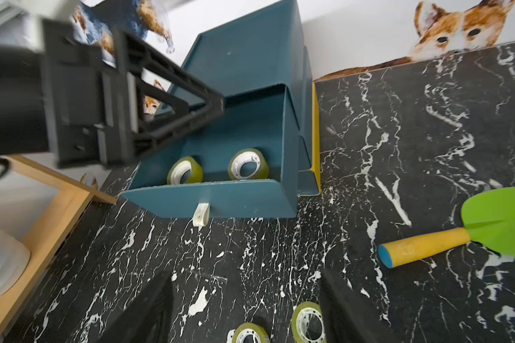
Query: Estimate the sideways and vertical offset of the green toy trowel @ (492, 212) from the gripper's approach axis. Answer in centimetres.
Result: Right 30.0 centimetres and down 9.6 centimetres.
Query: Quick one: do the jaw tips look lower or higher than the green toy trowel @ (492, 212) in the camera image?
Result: Lower.
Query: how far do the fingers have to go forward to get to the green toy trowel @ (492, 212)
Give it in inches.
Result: 6.2 inches.
